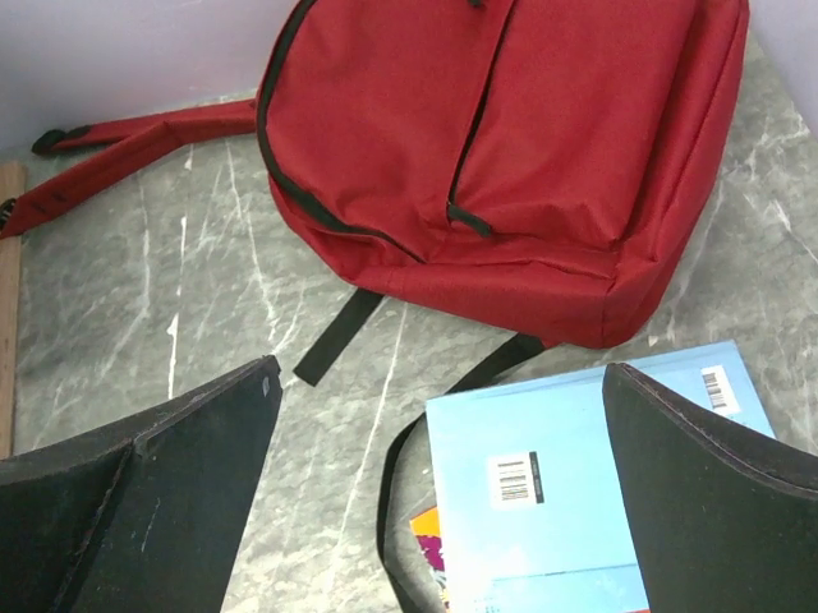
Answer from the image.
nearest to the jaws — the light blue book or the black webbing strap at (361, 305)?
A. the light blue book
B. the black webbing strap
A

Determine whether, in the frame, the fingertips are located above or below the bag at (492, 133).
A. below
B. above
A

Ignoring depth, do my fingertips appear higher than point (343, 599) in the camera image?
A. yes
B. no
A

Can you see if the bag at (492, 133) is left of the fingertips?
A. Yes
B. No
B

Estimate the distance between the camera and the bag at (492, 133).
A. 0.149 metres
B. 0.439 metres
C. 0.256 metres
B

